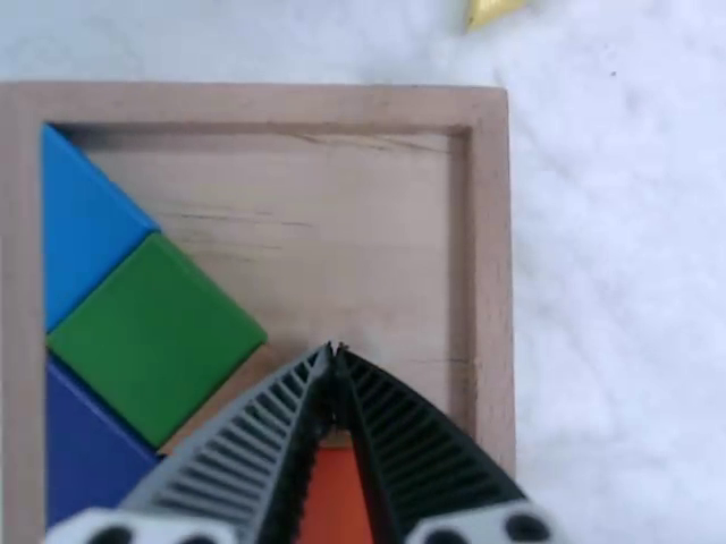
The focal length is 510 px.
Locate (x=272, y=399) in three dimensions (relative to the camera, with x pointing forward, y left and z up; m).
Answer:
(0.104, 0.016, -0.027)

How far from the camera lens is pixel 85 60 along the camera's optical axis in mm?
116

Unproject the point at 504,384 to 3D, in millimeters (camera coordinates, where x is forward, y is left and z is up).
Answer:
(117, -34, -27)

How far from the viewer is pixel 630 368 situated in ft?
0.415

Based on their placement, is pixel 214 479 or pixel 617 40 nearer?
pixel 214 479

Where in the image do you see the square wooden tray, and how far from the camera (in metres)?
(488,227), 0.117 metres

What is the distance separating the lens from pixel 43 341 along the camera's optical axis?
11.0 centimetres

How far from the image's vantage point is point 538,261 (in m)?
0.124

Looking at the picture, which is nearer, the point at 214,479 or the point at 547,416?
the point at 214,479

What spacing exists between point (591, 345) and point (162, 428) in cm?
10.1

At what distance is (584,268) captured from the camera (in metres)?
0.125

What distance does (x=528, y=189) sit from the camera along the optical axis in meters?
0.123

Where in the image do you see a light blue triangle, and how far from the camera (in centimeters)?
(79, 227), 11.0 centimeters

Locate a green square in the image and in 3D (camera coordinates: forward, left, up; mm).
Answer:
(153, 333), at (112, 43, -15)

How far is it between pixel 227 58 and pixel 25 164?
4.9 cm

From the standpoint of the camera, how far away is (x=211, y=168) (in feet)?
0.382

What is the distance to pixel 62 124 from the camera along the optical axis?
111 mm

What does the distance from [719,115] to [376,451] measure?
0.379 ft
